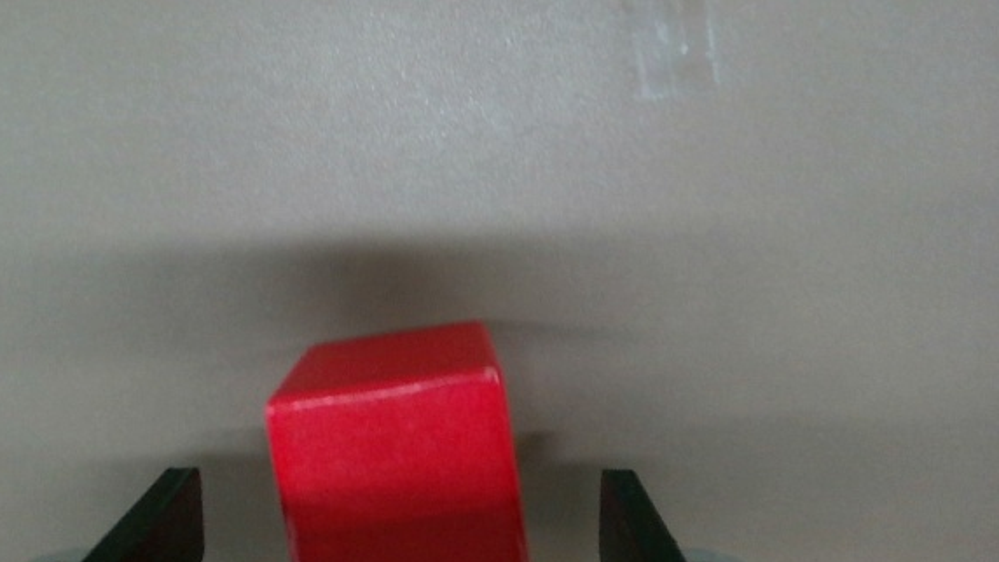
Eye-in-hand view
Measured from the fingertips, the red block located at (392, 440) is 0.030 m away.
